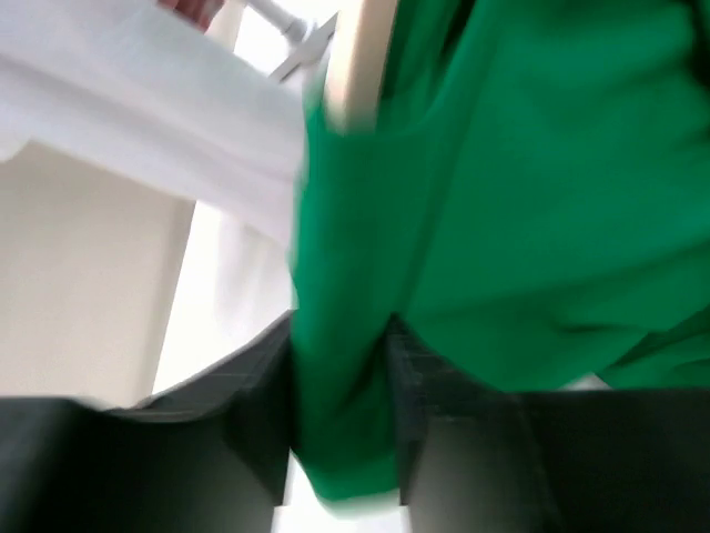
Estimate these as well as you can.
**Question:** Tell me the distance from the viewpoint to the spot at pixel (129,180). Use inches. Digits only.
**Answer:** 25.5

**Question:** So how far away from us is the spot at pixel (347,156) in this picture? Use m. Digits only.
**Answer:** 0.106

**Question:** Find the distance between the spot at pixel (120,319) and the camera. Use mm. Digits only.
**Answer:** 676

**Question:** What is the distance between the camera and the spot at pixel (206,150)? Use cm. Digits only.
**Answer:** 40.1

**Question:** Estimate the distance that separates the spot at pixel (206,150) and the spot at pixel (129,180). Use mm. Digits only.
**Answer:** 322

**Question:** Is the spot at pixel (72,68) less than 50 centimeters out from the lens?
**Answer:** Yes.

